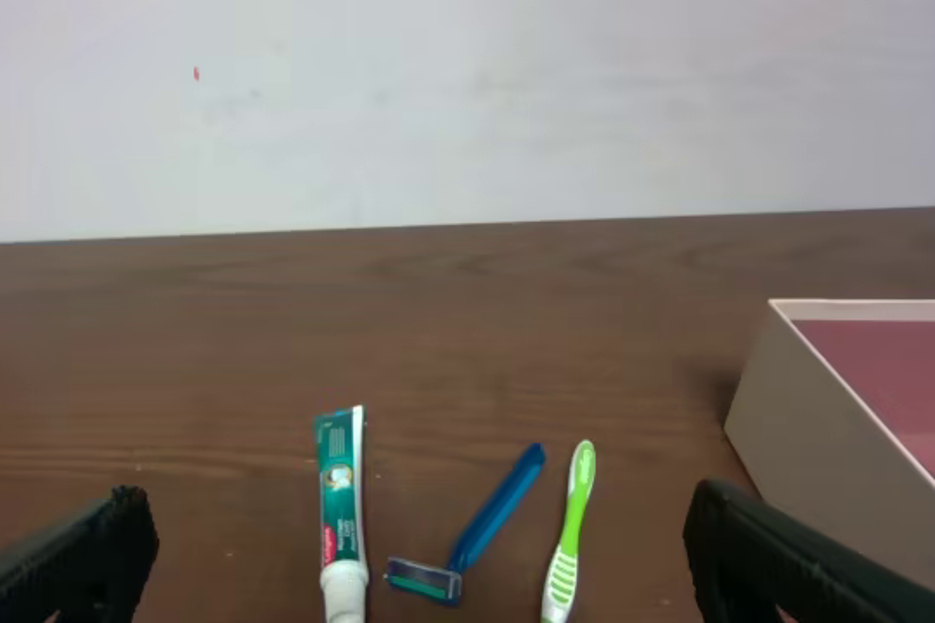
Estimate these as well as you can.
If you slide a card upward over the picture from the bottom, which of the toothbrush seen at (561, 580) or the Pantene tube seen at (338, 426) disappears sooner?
the toothbrush
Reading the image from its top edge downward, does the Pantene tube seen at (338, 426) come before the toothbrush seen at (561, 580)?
yes
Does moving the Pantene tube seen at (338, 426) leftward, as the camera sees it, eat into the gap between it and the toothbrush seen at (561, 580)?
no
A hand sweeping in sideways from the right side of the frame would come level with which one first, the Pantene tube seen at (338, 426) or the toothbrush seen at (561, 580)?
the toothbrush
